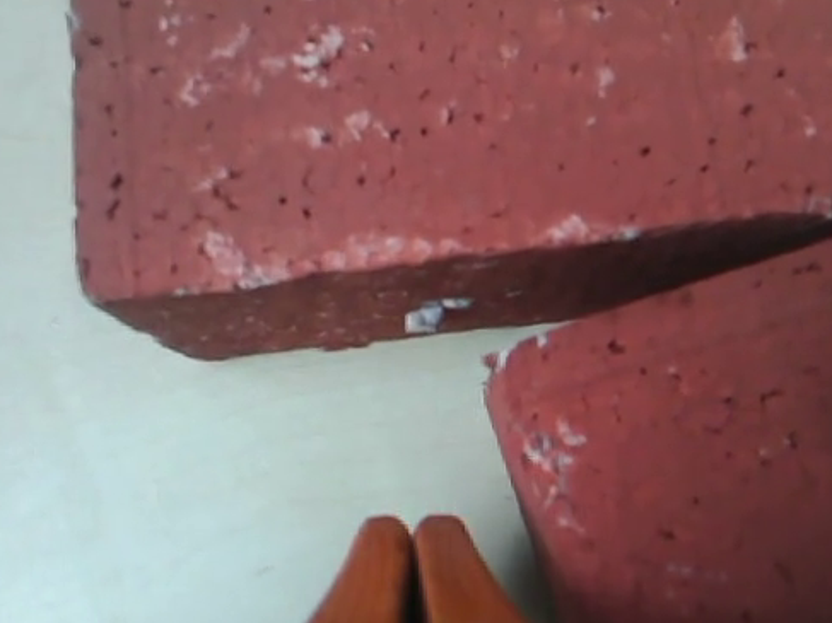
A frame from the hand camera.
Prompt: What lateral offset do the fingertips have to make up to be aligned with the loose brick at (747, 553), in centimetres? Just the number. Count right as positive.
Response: +4.1

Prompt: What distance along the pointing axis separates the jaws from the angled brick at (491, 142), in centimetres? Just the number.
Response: 2.8

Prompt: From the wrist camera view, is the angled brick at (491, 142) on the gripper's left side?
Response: no

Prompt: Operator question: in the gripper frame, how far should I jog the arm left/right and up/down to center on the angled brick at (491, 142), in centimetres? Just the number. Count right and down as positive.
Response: +1.2, -5.8

